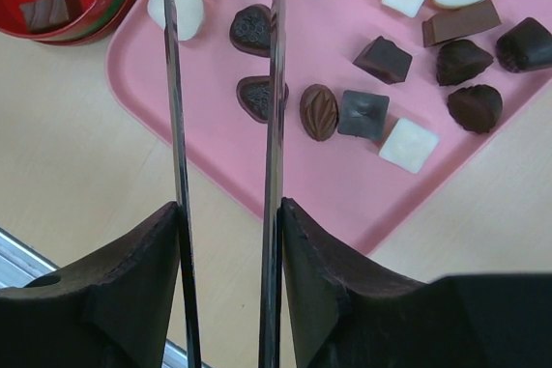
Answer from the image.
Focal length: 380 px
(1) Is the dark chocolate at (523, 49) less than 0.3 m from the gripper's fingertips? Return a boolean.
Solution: true
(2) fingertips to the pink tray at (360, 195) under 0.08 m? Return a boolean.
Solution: false
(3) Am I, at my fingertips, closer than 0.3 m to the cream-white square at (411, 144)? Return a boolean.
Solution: true
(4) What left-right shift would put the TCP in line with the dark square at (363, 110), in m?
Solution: My estimate is 0.076 m right.
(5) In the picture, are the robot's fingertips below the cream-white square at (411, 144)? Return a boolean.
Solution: True.
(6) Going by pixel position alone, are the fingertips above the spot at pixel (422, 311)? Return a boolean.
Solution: True.
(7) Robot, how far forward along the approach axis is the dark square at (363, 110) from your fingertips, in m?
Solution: 0.084 m ahead.
